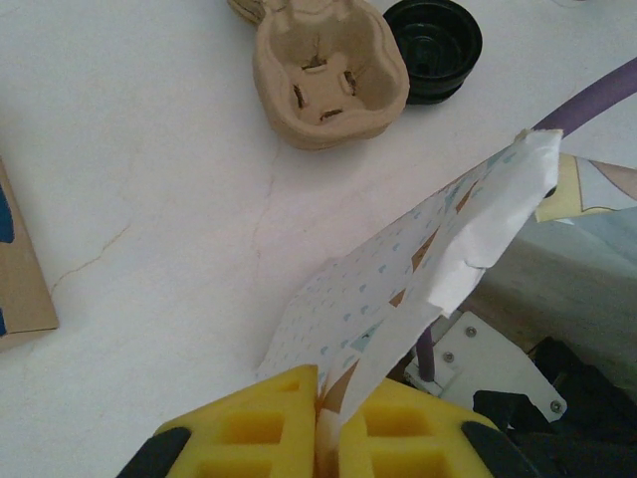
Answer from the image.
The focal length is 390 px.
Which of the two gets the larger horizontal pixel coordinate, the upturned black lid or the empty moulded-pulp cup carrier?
The upturned black lid.
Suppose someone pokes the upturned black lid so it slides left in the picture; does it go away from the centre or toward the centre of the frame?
Toward the centre.
